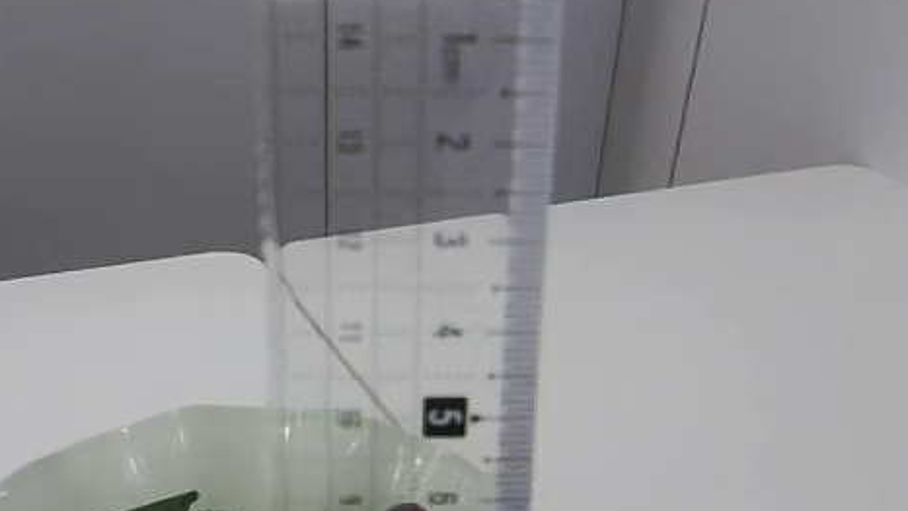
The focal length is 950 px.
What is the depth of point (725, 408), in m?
0.54
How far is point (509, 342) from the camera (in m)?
0.10
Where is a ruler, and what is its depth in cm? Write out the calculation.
Position in the image: (412, 51)
Opposite edges: (279, 407), (532, 410)
Apparent span = sqrt((532 - 279)^2 + (410 - 407)^2) = 253 px
Physical span ≈ 2.8 cm
Distance from the camera = focal length * physical span / apparent span = 950 * 2.8 / 253 = 10.5 cm
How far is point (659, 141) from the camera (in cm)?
121.8
